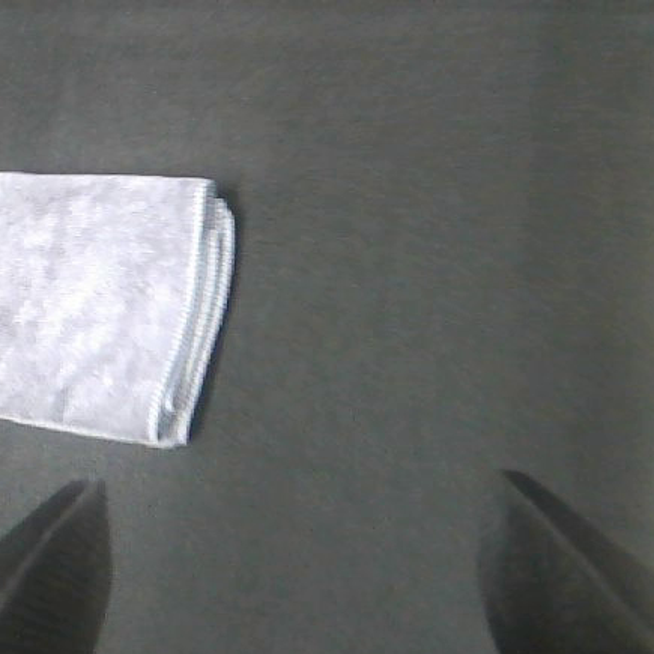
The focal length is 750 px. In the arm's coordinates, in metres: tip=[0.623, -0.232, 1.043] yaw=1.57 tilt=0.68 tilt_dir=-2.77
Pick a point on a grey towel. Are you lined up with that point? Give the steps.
Grey towel: pixel (86, 331)
Going straight down, the gripper lands at: (429, 534)
Offset right in the picture ~ -0.198 m
Offset up in the picture ~ 0.119 m
Picture right, in the arm's axes = (cos(yaw), sin(yaw)) = (cos(1.57), sin(1.57)) = (0.001, 1.000)
Picture up, in the arm's axes = (-sin(yaw), cos(yaw)) = (-1.000, 0.001)
Move = offset right * picture right + offset up * picture up = -0.198 * (0.001, 1.000) + 0.119 * (-1.000, 0.001) = (-0.119, -0.198) m
New position = tip + move = (0.623, -0.232) + (-0.119, -0.198) = (0.504, -0.430) m
Distance to move = sqrt((-0.119)**2 + (-0.198)**2) = 0.231 m
Lined up (within 0.02 m)? 0.231 >= 0.02, so no
